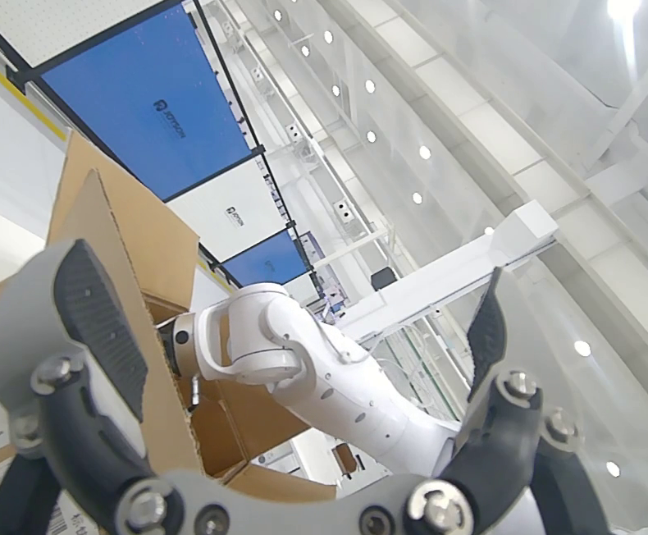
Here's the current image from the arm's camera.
please estimate depth for point x=265, y=247
Use m.
=> 4.67 meters
How far does point x=517, y=229 lie from the point of view of this shot? Use m.
=> 7.56 meters
Can you tell if point x=553, y=84 is closer to the camera than point x=308, y=93? True or false?
=> true
I need to know which of point x=569, y=141 and point x=549, y=4 is farther from the camera.
=> point x=569, y=141
